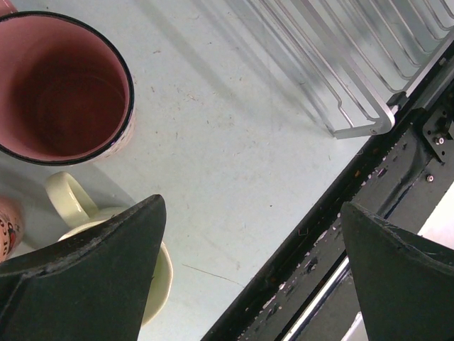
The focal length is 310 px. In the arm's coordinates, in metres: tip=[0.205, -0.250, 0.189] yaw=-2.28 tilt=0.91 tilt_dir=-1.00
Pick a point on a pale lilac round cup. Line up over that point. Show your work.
Pale lilac round cup: pixel (45, 88)
Where the gripper would land: (192, 185)
Gap right in the picture ≈ -0.128 m
Gap up in the picture ≈ 0.088 m
Picture right, in the arm's axes = (cos(yaw), sin(yaw)) = (cos(-2.28), sin(-2.28)) = (-0.651, -0.759)
Picture up, in the arm's axes = (-sin(yaw), cos(yaw)) = (0.759, -0.651)
Move = gap right × picture right + gap up × picture up = -0.128 × (-0.651, -0.759) + 0.088 × (0.759, -0.651) = (0.150, 0.040) m
Goal = tip + move = (0.205, -0.250) + (0.150, 0.040) = (0.355, -0.210) m
Distance to move = √(0.150² + 0.040²) = 0.155 m
Lined up before moving (within 0.02 m)? 0.155 ≥ 0.02, so no
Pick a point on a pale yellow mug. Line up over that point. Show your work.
Pale yellow mug: pixel (79, 211)
Where the gripper would land: (192, 185)
Gap right in the picture ≈ -0.092 m
Gap up in the picture ≈ -0.011 m
Picture right, in the arm's axes = (cos(yaw), sin(yaw)) = (cos(-2.28), sin(-2.28)) = (-0.651, -0.759)
Picture up, in the arm's axes = (-sin(yaw), cos(yaw)) = (0.759, -0.651)
Move = gap right × picture right + gap up × picture up = -0.092 × (-0.651, -0.759) + (-0.011) × (0.759, -0.651) = (0.052, 0.077) m
Goal = tip + move = (0.205, -0.250) + (0.052, 0.077) = (0.257, -0.173) m
Distance to move = √(0.052² + 0.077²) = 0.093 m
Lined up before moving (within 0.02 m)? 0.093 ≥ 0.02, so no
